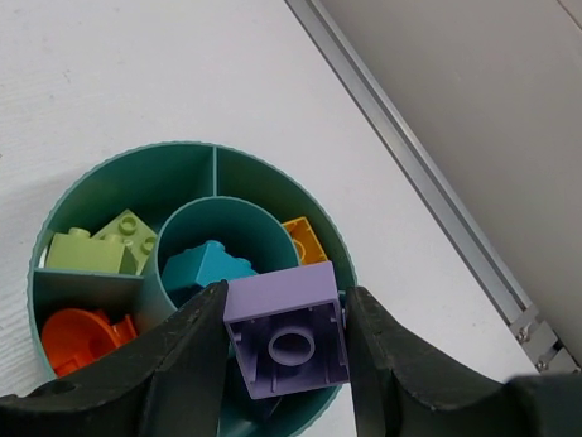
Could you check if pixel (59, 13) is closer to the camera than 21 centimetres? (Y/N)
=> N
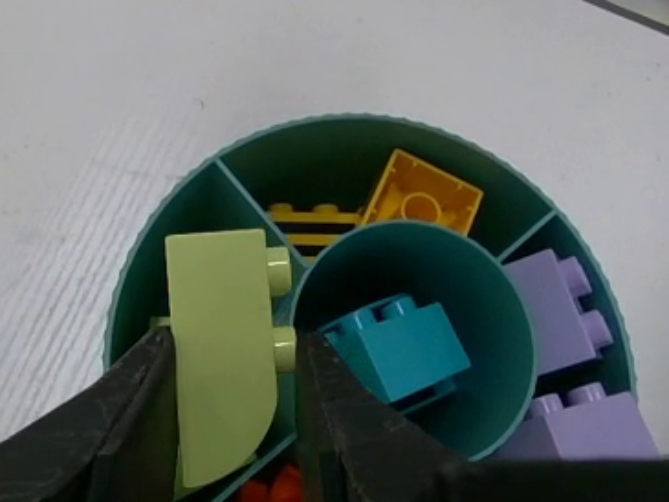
Could you check if pixel (437, 50) is closer to the camera than 20 centimetres? (Y/N)
=> N
